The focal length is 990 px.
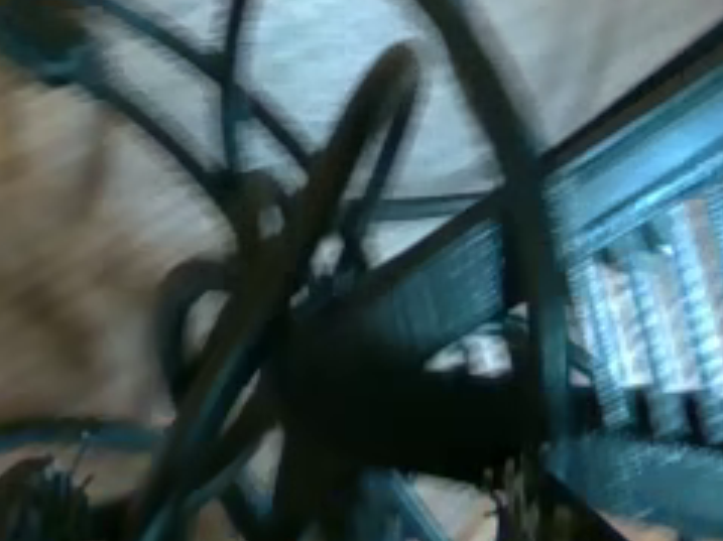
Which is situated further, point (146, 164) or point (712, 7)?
point (712, 7)

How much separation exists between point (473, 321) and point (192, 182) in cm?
12.3

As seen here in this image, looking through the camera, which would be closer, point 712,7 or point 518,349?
point 518,349

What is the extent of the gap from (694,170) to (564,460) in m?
0.033

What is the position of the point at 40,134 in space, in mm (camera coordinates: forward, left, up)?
(196, 66, 28)

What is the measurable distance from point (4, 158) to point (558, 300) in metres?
0.129

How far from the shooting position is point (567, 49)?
29.9 centimetres

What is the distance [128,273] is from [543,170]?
126 millimetres

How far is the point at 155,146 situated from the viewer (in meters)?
0.213

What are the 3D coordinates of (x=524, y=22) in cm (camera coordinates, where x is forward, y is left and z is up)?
(28.7, -4.8, 7.3)

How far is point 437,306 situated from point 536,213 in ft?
0.049

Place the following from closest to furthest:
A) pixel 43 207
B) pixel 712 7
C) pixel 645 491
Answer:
pixel 645 491 → pixel 43 207 → pixel 712 7

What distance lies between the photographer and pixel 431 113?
0.264m

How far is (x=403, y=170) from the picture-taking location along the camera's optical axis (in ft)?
0.847

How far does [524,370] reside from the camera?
0.108 m

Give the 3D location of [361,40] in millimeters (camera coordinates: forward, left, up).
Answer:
(248, 0, 59)

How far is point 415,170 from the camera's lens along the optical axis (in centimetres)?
26.1

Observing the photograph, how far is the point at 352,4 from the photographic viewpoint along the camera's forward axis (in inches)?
9.70

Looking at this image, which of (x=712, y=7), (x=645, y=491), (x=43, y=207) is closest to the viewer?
(x=645, y=491)

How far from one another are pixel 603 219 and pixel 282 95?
142 millimetres

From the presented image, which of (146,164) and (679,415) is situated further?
(146,164)

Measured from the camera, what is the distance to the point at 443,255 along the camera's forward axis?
0.109m

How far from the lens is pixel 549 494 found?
0.090 metres
